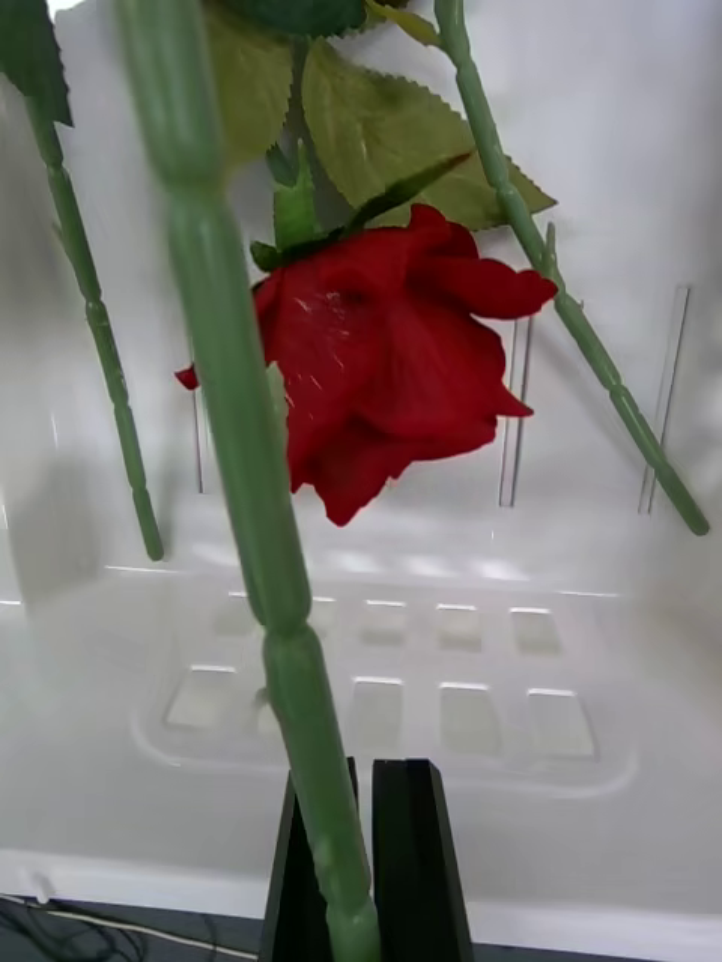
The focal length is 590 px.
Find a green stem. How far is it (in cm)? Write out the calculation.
Pixel: (74, 235)
Edge pixels: (37, 101), (161, 558)
Size in the image = √((161 − 37)² + (558 − 101)²) = 474 px
Real size ≈ 15.5 cm
Distance from the camera = focal length × real size / size in the image = 590 × 15.5 / 474 = 19.3 cm
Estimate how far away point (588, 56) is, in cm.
16.3
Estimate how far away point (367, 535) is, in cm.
21.7
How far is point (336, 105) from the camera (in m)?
0.157
